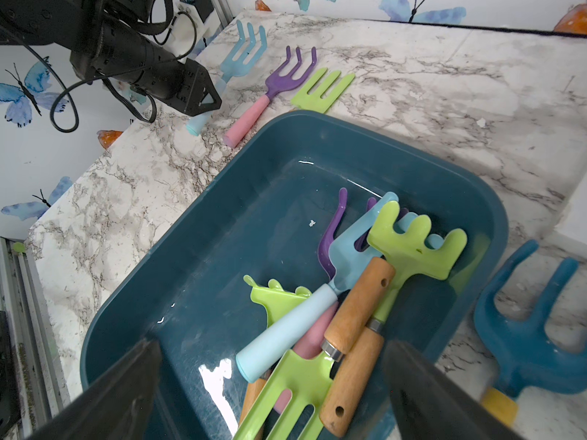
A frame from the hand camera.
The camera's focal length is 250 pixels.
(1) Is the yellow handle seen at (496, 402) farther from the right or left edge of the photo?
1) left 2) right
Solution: 1
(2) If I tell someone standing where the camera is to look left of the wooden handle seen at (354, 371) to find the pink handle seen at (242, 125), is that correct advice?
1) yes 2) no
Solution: 1
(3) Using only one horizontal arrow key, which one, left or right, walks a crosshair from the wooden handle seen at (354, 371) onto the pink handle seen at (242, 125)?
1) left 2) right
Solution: 1
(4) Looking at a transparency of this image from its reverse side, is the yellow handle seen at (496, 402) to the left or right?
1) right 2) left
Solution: 2
